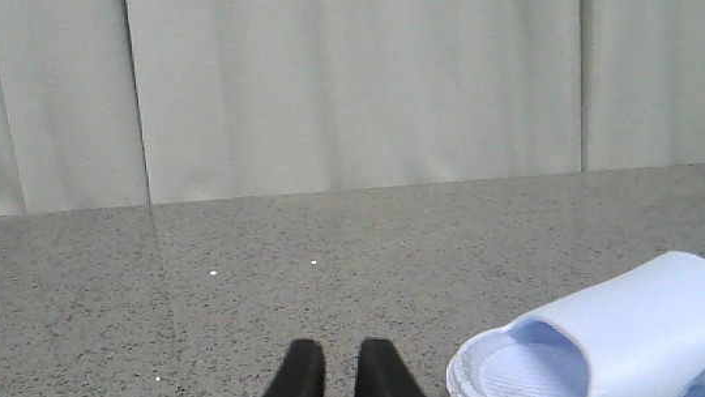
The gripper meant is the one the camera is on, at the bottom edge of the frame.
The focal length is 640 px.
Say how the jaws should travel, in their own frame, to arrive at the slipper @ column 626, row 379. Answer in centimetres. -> 10.5 centimetres right, 7.1 centimetres down, 9.9 centimetres forward
